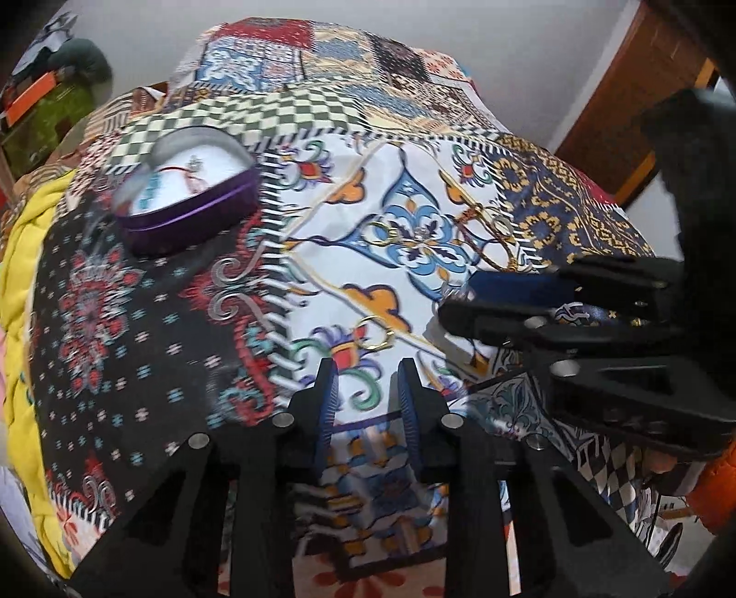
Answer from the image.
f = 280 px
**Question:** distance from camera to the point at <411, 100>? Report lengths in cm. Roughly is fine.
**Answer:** 34 centimetres

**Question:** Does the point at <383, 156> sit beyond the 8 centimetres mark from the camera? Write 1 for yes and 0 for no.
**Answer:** 1

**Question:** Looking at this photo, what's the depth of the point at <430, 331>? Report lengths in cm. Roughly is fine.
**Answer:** 15 centimetres

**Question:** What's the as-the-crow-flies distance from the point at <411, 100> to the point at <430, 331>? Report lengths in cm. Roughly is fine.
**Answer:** 36 centimetres

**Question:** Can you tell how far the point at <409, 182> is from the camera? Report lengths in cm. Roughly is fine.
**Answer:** 20 centimetres

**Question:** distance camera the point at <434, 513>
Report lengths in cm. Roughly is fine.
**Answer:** 9 centimetres

